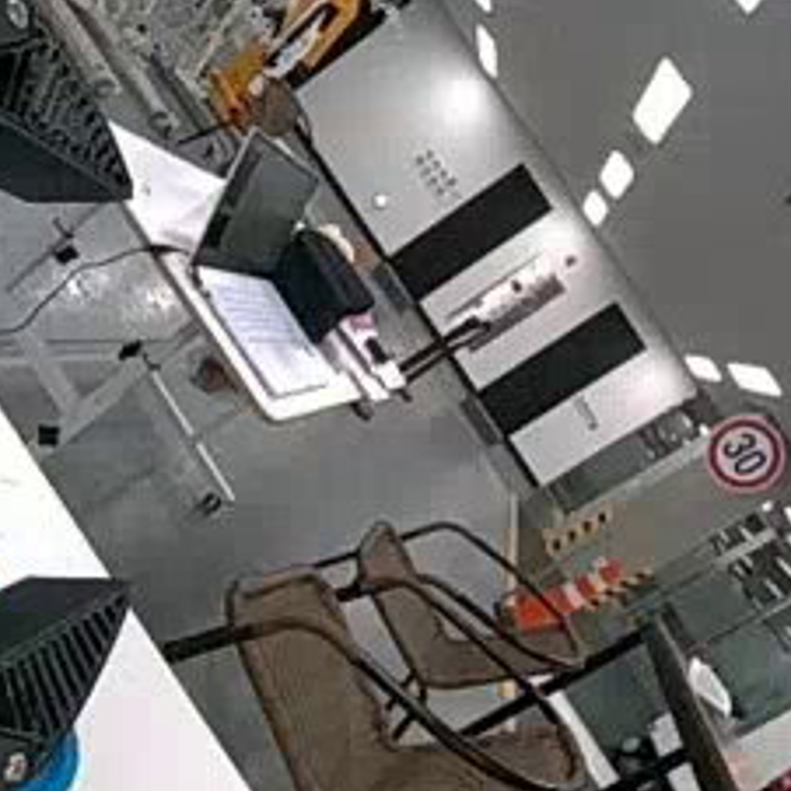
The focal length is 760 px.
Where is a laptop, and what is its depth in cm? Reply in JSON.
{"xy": [271, 183], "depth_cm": 129.0}
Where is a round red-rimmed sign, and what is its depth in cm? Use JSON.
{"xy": [747, 442], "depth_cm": 459.8}
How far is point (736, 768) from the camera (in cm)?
139.7
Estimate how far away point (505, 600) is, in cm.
495.9
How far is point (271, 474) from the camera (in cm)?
295.3
